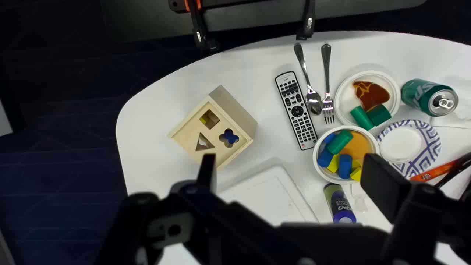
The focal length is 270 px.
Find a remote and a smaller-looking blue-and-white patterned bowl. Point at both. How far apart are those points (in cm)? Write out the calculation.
Remote: at (296, 110), depth ≈ 67.3 cm
Smaller-looking blue-and-white patterned bowl: at (430, 141), depth ≈ 67.6 cm
Difference in the image plane ≈ 34.4 cm
Depth difference = 67.6 − 67.3 = 0.3 cm
Distance = √(difference in the image plane² + depth difference²) = √(34.4² + 0.3²) = 34.4 cm
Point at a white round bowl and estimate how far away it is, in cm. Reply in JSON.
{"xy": [315, 156], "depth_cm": 69.4}
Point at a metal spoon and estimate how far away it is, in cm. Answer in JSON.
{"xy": [313, 102], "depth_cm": 68.3}
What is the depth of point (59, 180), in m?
1.811
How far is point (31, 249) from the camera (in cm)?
205.7
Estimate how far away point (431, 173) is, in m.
0.703
